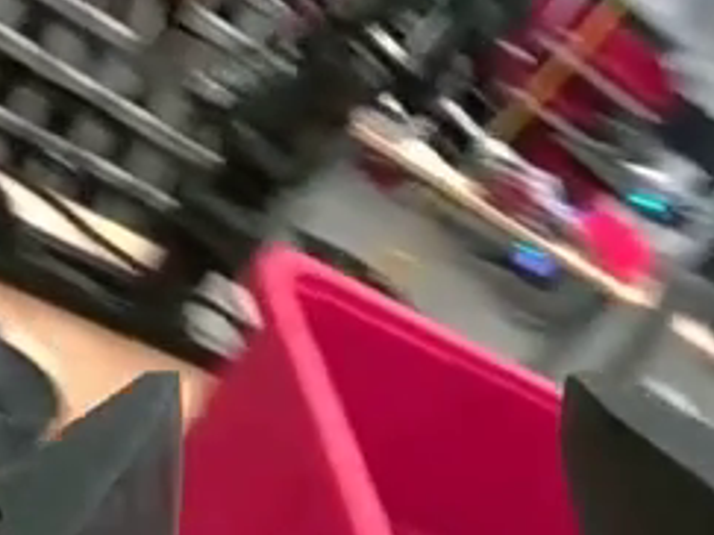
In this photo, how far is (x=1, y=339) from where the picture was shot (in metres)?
0.570

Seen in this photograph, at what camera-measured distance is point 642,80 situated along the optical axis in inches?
190.59

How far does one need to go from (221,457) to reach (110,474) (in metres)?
0.425

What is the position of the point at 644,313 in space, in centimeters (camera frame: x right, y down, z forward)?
(76.8, 12.2, 264.4)

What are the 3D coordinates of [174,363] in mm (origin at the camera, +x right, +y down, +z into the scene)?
(-152, 79, 781)

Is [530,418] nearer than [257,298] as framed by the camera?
No

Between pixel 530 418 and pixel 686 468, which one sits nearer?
pixel 686 468

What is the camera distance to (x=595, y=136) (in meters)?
4.890

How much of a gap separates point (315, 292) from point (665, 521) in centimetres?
49.0

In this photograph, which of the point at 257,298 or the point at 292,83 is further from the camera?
the point at 292,83

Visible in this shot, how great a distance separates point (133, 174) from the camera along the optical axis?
2353 mm

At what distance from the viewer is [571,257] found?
9.467 feet

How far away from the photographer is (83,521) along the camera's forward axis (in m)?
0.068

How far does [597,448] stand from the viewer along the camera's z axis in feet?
0.317

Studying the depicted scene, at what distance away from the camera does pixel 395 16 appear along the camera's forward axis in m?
0.611

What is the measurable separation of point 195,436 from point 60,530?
0.469 m

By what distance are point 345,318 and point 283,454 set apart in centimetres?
17.1
